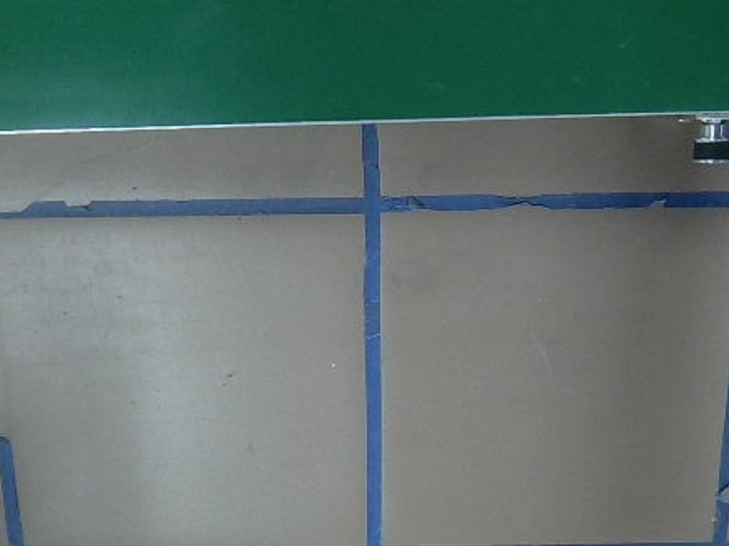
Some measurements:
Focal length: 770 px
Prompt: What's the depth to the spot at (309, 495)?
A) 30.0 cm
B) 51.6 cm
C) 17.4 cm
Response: B

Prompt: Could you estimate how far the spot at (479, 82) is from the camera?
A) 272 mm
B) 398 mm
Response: B

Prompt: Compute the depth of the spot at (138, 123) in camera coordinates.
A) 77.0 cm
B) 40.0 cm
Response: B

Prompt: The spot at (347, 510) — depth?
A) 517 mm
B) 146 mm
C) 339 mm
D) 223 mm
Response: A

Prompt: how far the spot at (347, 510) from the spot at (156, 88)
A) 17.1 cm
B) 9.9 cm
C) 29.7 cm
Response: C

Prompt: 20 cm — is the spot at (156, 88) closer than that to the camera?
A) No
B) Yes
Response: A

